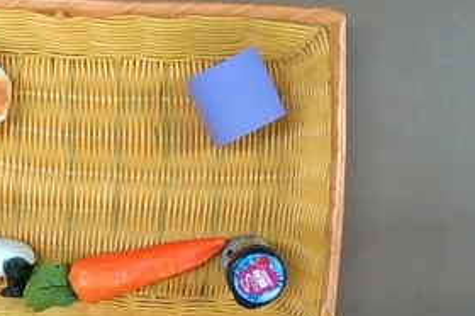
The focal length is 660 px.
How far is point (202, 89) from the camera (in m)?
0.534
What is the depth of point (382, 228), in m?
0.613
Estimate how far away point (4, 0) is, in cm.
53.2
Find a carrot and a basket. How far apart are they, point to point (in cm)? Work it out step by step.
Carrot: at (100, 277), depth ≈ 58.9 cm
Basket: at (100, 160), depth ≈ 60.6 cm
Offset in the image plane ≈ 10.7 cm
Depth offset = 60.6 - 58.9 = 1.7 cm
Total distance = √(offset in the image plane² + depth offset²) = √(10.7² + 1.7²) = 10.8 cm
